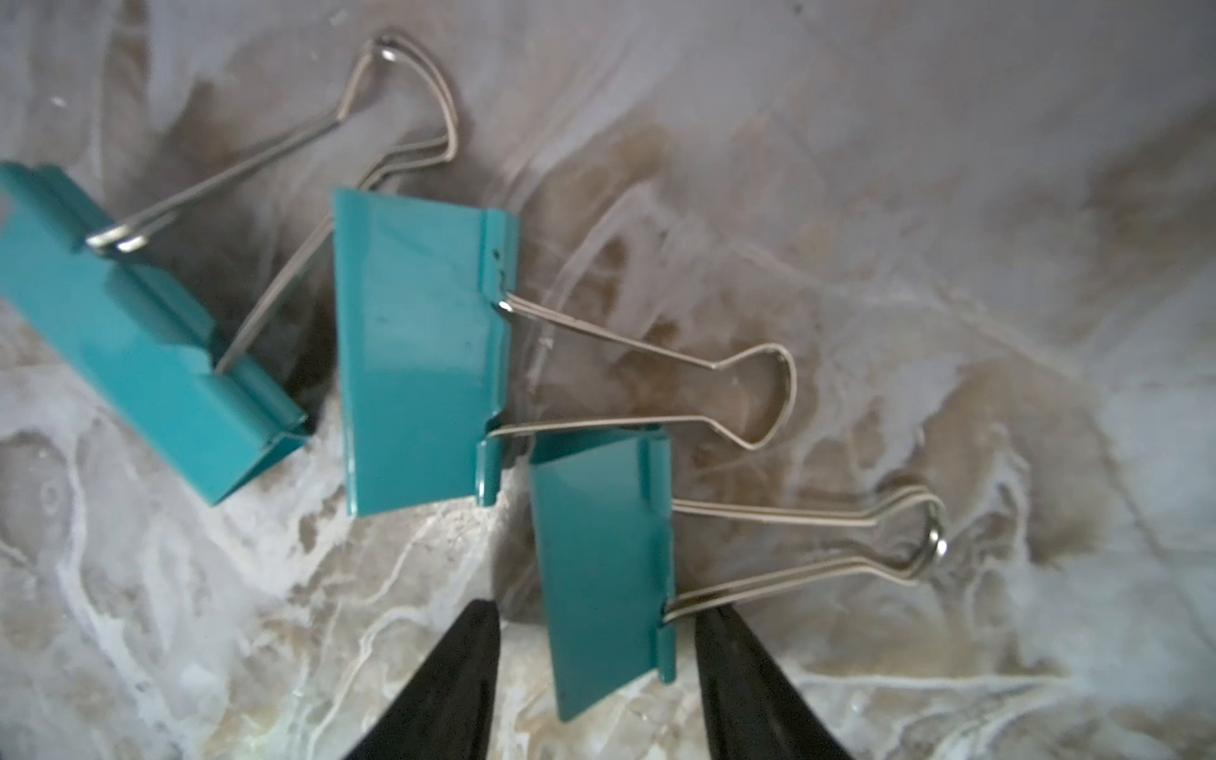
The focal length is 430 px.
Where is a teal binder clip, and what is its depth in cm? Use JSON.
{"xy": [605, 505], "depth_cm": 7.5}
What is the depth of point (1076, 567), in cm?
8.5
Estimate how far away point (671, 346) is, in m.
0.081
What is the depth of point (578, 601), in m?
0.078
